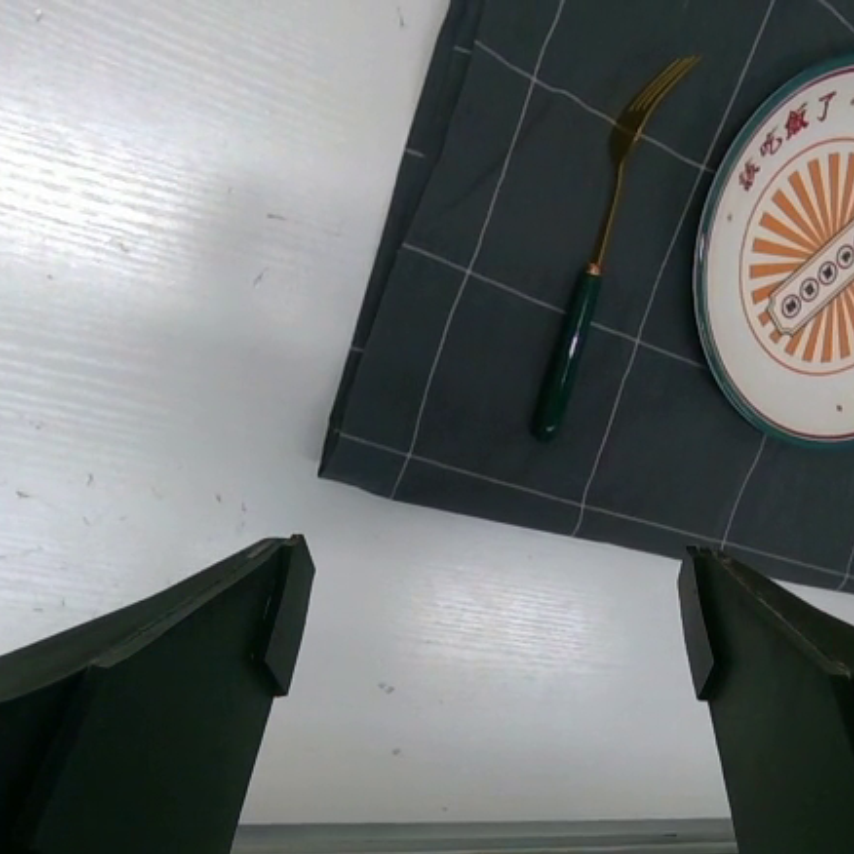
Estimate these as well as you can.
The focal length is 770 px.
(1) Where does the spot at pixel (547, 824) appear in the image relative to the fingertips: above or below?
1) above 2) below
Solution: 2
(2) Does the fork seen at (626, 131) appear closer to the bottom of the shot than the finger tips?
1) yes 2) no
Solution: 2
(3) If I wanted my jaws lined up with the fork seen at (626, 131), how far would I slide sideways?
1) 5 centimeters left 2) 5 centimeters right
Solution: 2
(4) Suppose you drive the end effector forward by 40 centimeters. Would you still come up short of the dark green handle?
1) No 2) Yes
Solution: 1
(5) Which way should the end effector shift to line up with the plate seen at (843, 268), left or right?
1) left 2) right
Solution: 2
